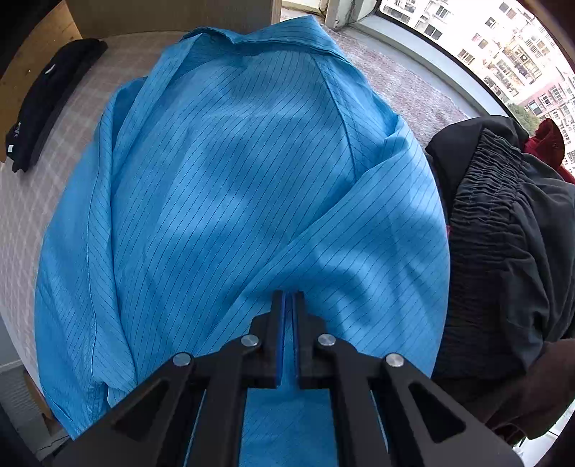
The blue striped garment at pixel 222,201 lies at roughly 12 cm from the camera.
Pixel 339,284 lies at roughly 11 cm from the camera.
Pixel 153,337 lies at roughly 12 cm from the camera.
Pixel 369,307 lies at roughly 10 cm from the camera.
Pixel 170,71 lies at roughly 12 cm from the camera.
Pixel 211,215 lies at roughly 12 cm from the camera.
The depth of pixel 275,302 is 10 cm.
